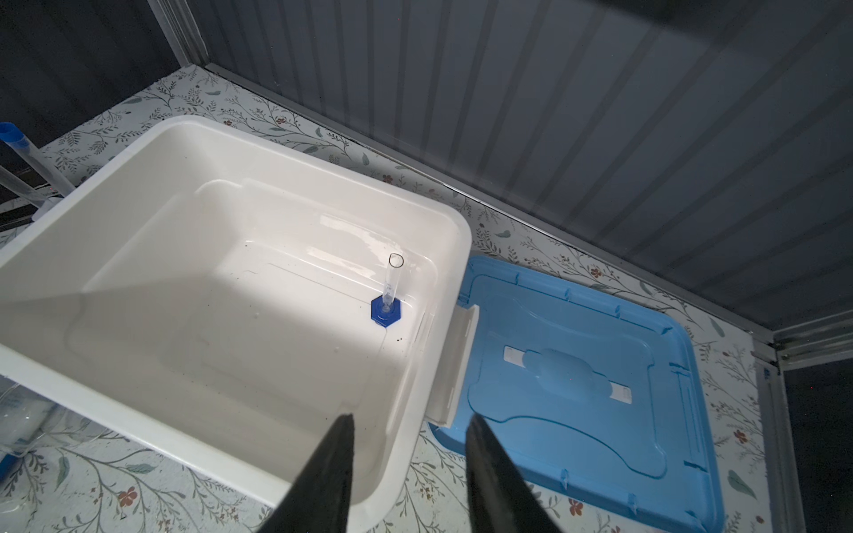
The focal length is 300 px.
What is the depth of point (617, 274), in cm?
47.2
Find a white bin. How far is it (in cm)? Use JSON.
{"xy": [191, 285], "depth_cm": 37.3}
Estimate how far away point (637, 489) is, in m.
0.330
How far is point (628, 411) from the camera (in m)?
0.368
